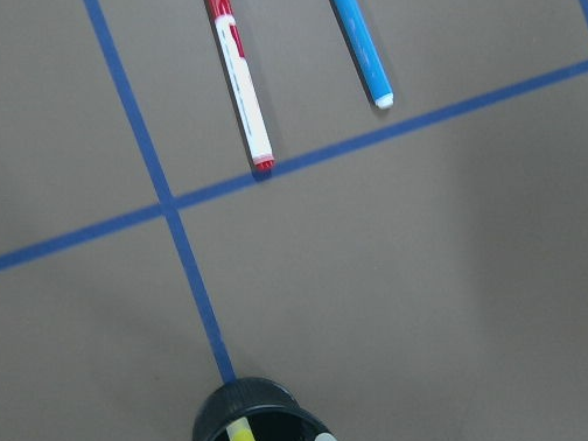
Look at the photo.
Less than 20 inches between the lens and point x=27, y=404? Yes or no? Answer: yes
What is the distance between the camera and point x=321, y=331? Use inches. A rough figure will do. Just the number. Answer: 16
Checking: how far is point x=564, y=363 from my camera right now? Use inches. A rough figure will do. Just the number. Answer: 18
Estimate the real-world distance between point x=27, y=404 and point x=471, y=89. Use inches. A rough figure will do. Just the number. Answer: 16
